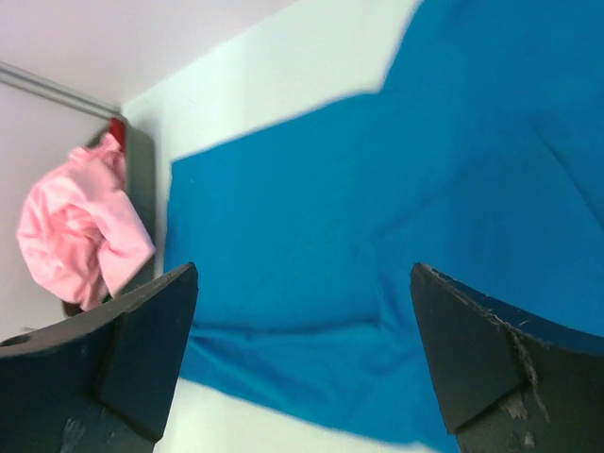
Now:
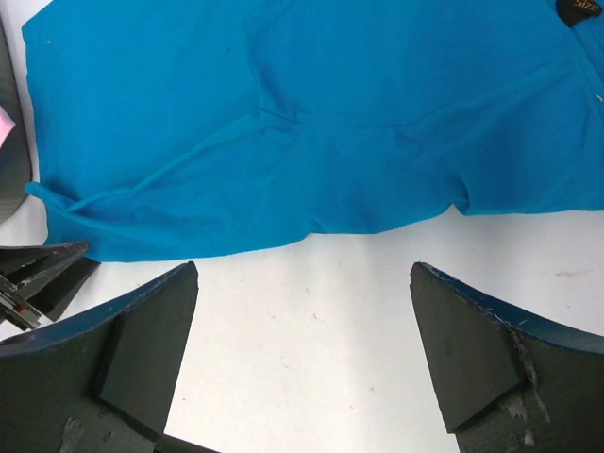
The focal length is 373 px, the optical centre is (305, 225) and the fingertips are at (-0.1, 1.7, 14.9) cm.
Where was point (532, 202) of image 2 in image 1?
out of view
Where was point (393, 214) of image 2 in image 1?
out of view
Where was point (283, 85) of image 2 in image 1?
[403, 305]
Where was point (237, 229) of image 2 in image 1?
[342, 411]
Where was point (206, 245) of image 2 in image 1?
[308, 412]
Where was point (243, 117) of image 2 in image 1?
[363, 319]
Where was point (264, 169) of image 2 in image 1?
[376, 368]
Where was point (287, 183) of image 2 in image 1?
[397, 390]
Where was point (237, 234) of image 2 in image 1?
[342, 415]
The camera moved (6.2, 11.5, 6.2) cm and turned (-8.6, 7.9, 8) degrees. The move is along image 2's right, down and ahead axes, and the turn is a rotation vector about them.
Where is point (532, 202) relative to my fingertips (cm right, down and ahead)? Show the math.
Match in image 1: out of view, so can't triangulate
Depth by eye: about 19.5 cm
Right of the camera: about 12.1 cm
Down from the camera: about -1.2 cm
From the fingertips = (right, down, depth) - fingertips = (12.1, -1.2, 19.5) - (-0.1, 1.7, 14.9) = (12.2, -2.9, 4.6) cm
Is that point where the fingertips would close? no
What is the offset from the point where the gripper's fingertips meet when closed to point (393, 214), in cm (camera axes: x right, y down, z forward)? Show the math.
Match in image 1: out of view, so can't triangulate
Depth by eye: about 23.5 cm
Right of the camera = (x - centre x) * depth / focal length = (393 - 305) * 23.5 / 373 = 5.5 cm
Down from the camera = (y - centre y) * depth / focal length = (214 - 225) * 23.5 / 373 = -0.7 cm
From the fingertips = (right, down, depth) - fingertips = (5.5, -0.7, 23.5) - (-0.1, 1.7, 14.9) = (5.6, -2.4, 8.6) cm
Is that point where the fingertips would close? no
